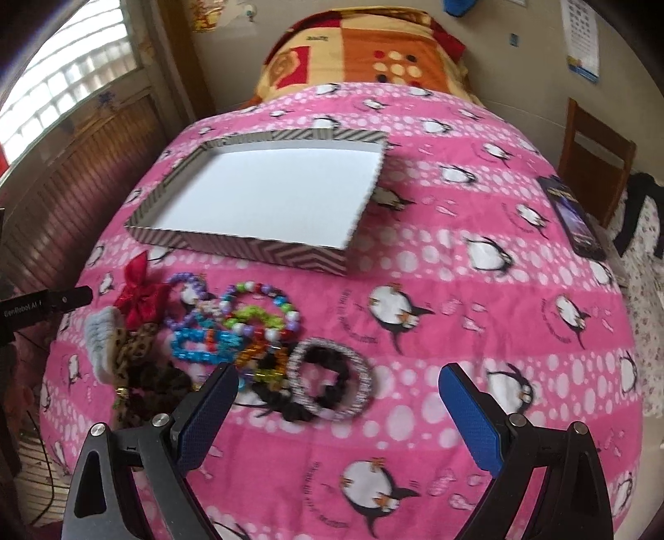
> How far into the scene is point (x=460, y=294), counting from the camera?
I'd estimate 20.1 centimeters.
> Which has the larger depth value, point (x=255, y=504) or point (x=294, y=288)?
Point (x=294, y=288) is more distant.
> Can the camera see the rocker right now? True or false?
False.
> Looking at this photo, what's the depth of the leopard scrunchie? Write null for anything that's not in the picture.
Roughly 17.3 centimeters from the viewpoint.
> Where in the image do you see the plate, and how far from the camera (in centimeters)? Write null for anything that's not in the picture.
null
